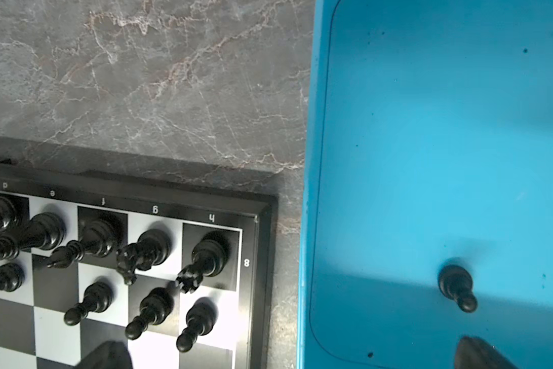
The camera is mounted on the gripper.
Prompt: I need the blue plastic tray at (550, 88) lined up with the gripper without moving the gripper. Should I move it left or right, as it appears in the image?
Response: left

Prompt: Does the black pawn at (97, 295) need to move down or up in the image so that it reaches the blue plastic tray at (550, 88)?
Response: up

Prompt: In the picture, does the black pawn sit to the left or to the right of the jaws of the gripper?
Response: left

